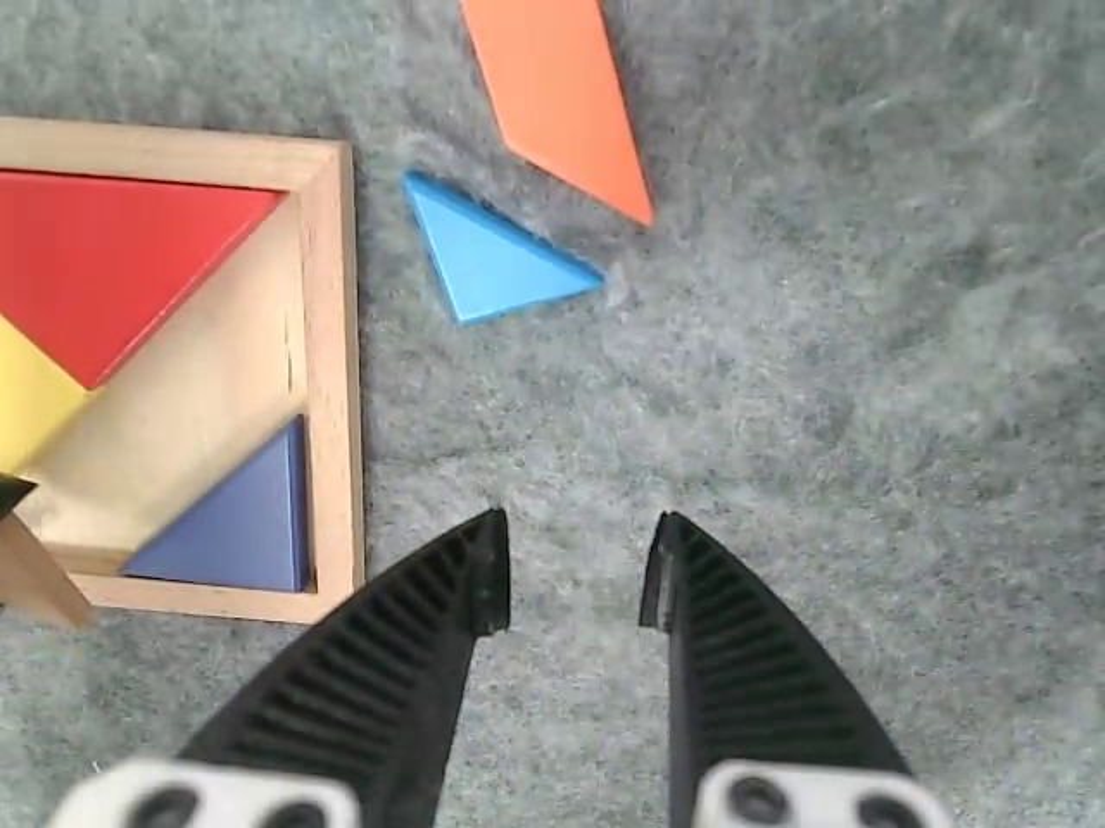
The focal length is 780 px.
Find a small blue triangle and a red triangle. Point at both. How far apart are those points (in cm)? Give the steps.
Small blue triangle: at (496, 268), depth ~ 16.8 cm
Red triangle: at (101, 254), depth ~ 17.1 cm
Offset across the image ~ 8.7 cm
Depth offset = 17.1 - 16.8 = 0.3 cm
Total distance = sqrt(offset across the image**2 + depth offset**2) = sqrt(8.7**2 + 0.3**2) = 8.7 cm
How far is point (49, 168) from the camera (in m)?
0.167
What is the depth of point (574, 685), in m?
0.218
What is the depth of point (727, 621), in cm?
10.1
